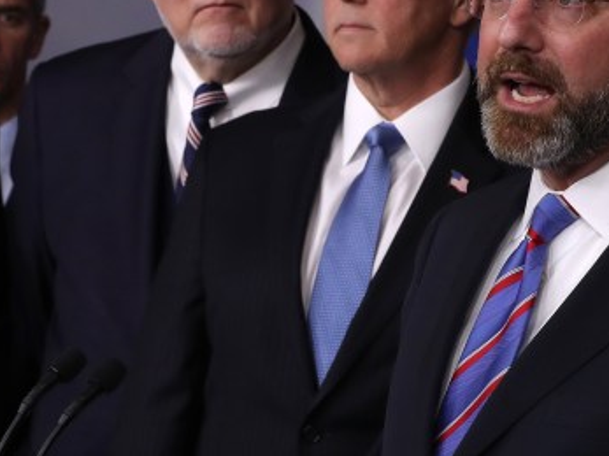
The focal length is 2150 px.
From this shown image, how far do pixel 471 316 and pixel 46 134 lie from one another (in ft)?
5.31

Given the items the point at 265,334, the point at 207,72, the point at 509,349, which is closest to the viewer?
the point at 509,349

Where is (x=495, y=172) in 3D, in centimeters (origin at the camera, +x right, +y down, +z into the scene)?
(27, -8, 306)

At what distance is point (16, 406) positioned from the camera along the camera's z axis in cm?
360

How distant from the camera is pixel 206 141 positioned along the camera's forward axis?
3.22m

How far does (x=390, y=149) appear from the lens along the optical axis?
3097 millimetres

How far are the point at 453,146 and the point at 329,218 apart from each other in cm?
21

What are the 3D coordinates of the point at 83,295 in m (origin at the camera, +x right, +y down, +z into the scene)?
(-0.36, 0.11, 3.51)

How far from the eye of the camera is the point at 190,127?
3.60 meters

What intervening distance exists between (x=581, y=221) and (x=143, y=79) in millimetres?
1604

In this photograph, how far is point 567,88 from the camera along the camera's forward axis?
2.24 meters

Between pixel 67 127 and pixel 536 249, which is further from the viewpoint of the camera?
pixel 67 127

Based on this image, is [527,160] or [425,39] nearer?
[527,160]

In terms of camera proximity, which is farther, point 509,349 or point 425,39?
point 425,39

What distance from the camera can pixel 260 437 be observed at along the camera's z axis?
9.55ft

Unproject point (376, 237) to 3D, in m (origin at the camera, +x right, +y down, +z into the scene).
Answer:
(0.10, 0.01, 3.00)

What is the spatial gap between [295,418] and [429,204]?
14.1 inches

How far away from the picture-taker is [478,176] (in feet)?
10.0

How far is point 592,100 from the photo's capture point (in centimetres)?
224

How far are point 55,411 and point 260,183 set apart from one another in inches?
22.7

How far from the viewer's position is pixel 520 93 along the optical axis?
2286mm

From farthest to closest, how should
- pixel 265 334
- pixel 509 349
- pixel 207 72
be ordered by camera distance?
pixel 207 72
pixel 265 334
pixel 509 349

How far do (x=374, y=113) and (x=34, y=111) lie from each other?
2.71 feet
